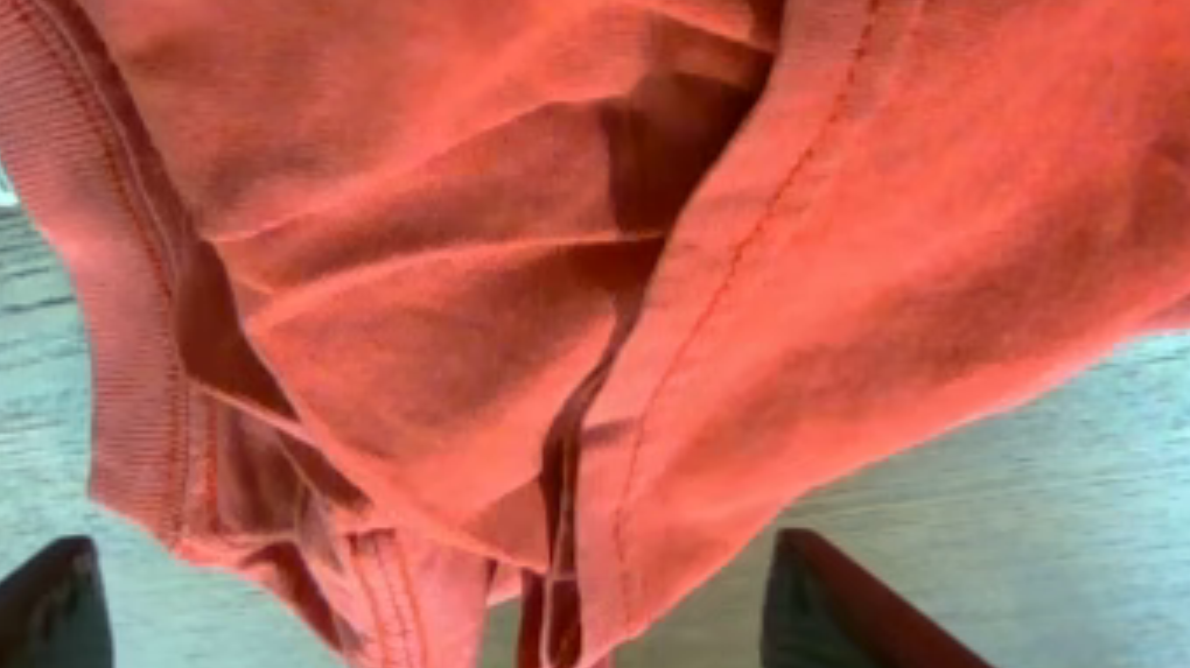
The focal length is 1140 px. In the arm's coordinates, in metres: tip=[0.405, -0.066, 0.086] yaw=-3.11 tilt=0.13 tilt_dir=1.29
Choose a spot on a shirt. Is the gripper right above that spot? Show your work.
Shirt: at (477, 260)
Spot straight below the gripper: (454, 208)
Error right in the image: about 0.003 m
Error up in the image: about -0.008 m
Image right, in the arm's axes = (cos(yaw), sin(yaw)) = (cos(-3.11), sin(-3.11)) = (-1.000, -0.032)
Image up, in the arm's axes = (-sin(yaw), cos(yaw)) = (0.032, -1.000)
Move = error right * image right + error up * image up = 0.003 * (-1.000, -0.032) + (-0.008) * (0.032, -1.000) = (-0.003, 0.008) m
New position = tip + move = (0.405, -0.066) + (-0.003, 0.008) = (0.402, -0.058) m
Length of the move = sqrt((-0.003)^2 + 0.008^2) = 0.009 m
Lined up (within 0.02 m)? 0.009 < 0.02, so yes
